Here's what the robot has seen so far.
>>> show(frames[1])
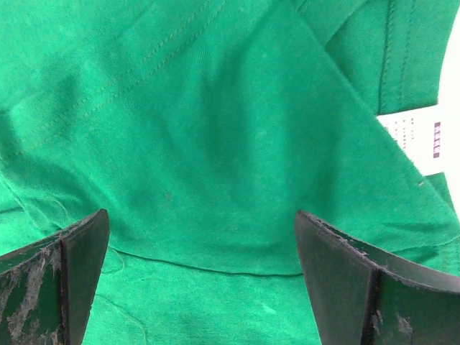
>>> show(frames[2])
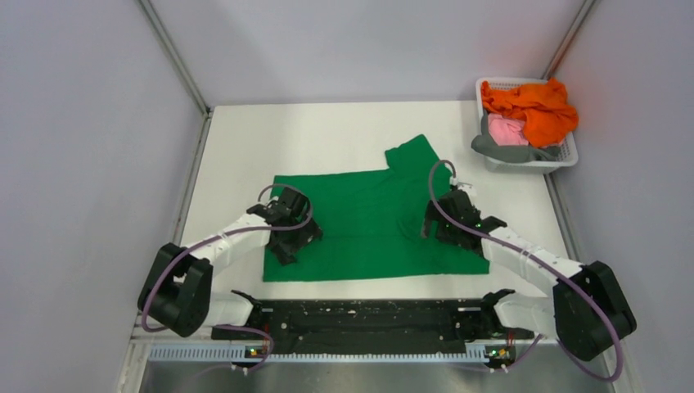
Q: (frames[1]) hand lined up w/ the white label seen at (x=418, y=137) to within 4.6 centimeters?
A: no
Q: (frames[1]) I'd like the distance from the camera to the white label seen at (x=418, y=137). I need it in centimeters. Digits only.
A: 13.9
